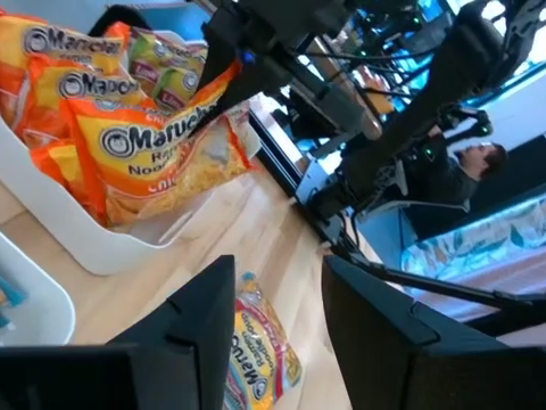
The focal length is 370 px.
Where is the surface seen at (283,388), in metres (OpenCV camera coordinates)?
(0.011, 0.195, 0.389)

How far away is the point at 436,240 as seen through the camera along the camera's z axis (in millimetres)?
3843

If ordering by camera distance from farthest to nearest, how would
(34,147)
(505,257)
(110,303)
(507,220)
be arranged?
(507,220) → (505,257) → (110,303) → (34,147)

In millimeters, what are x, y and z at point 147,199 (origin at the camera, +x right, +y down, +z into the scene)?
(-97, -4, 277)

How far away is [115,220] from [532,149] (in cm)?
440.8

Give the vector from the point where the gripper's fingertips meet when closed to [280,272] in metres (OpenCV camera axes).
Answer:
(0.008, 0.081, 0.442)

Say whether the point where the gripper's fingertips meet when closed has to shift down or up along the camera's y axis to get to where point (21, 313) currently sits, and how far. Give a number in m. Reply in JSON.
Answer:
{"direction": "down", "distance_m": 0.047}

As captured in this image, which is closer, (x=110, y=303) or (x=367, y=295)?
(x=367, y=295)

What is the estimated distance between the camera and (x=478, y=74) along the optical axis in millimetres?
437

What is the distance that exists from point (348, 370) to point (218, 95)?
21.5cm

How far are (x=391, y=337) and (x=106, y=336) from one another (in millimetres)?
292

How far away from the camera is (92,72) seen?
0.283 meters

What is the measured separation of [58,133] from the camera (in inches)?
10.85

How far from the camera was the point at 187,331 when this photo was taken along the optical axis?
0.061 metres

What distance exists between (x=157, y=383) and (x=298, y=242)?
61.2cm

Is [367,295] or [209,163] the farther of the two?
[209,163]

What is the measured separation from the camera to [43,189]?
0.269 meters

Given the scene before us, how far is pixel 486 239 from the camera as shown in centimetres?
358.5

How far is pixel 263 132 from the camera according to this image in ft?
2.390

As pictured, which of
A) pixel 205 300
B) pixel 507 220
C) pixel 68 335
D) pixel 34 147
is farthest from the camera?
pixel 507 220

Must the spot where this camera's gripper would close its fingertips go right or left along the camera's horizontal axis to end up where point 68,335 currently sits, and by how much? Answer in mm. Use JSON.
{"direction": "left", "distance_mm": 116}

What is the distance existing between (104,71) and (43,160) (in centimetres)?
10.7

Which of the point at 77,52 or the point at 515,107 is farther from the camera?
the point at 515,107

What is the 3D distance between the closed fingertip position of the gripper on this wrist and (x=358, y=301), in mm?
34

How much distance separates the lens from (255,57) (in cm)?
25.0

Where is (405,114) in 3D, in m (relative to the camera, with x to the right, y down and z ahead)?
(0.187, -0.129, 0.540)

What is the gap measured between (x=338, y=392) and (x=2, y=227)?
1.498ft
